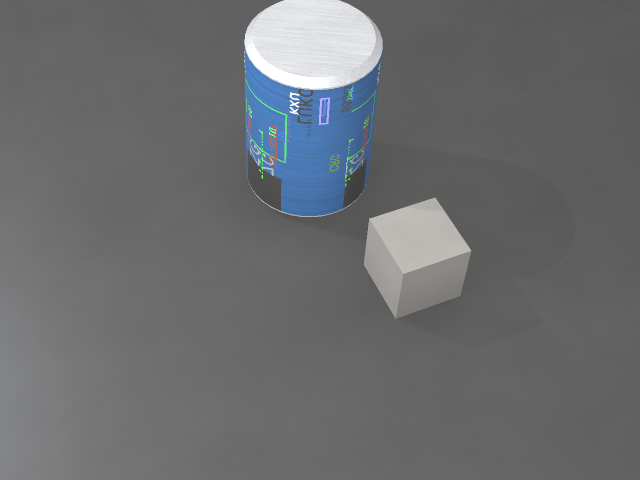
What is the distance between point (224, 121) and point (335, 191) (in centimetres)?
10.7

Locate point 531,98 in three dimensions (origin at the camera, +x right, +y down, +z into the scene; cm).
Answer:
(14.0, -9.3, 70.5)

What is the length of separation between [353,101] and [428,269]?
97 mm

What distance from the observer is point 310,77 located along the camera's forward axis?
21.53 inches

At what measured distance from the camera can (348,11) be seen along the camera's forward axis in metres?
0.581

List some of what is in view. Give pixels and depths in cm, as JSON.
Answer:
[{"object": "block", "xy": [416, 257], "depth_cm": 56.4}]

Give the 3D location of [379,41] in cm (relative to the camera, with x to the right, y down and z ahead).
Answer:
(3.2, -10.6, 57.0)

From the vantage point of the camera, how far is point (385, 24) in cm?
74.6

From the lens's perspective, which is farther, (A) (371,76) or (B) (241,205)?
(B) (241,205)

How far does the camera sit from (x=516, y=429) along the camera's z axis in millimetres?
548

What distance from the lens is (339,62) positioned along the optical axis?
55.5 centimetres

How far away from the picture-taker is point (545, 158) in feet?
2.200

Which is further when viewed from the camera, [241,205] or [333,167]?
[241,205]

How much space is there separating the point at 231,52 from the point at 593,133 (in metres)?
0.245

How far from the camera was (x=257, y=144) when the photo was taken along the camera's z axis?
600 millimetres

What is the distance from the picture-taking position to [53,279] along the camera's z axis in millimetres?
595

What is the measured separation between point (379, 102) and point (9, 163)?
0.236 meters
